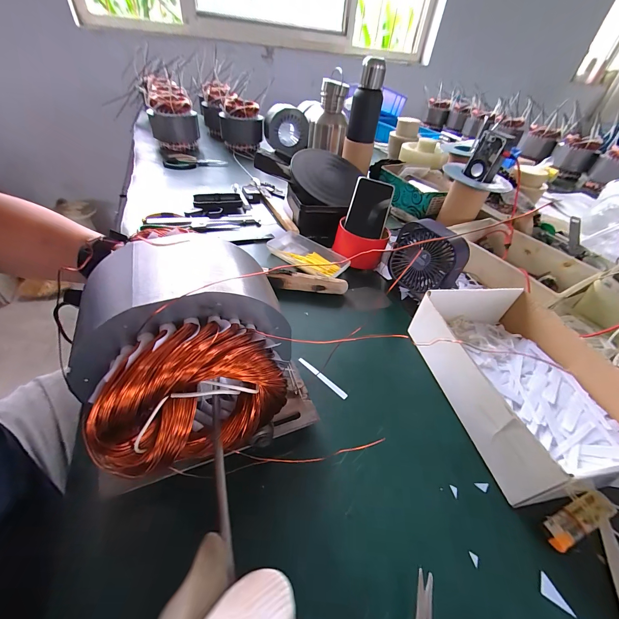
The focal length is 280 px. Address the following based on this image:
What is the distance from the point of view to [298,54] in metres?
1.70

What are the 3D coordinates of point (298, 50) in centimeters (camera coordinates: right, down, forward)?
(-6.7, -152.2, 167.1)

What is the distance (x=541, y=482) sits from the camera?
0.25 meters

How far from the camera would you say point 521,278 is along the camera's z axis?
1.676 ft

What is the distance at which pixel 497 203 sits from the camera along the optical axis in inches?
29.23

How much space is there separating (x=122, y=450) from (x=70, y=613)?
9.18 inches

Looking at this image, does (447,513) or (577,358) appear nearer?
(447,513)

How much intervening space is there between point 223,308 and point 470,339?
0.36 meters

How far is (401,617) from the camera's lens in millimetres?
214

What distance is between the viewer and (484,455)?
304 millimetres

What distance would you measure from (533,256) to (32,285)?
211.2 cm

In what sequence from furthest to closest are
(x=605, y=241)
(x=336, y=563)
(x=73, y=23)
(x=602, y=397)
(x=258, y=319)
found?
(x=73, y=23)
(x=605, y=241)
(x=602, y=397)
(x=336, y=563)
(x=258, y=319)

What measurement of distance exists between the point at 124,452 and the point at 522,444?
1.065 ft

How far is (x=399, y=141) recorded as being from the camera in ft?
3.33

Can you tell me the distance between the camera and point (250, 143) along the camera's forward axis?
3.424ft

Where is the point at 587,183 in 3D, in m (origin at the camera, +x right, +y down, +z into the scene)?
(1.129, -0.512, 1.155)

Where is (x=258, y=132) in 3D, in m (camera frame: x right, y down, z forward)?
(-0.185, -0.648, 1.038)

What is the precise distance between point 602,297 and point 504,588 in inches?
19.26

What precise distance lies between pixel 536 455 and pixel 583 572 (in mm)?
107

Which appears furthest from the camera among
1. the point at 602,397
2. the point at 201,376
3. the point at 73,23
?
the point at 73,23

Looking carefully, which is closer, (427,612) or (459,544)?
(427,612)

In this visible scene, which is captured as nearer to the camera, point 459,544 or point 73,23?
point 459,544

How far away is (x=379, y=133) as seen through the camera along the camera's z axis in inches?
51.19
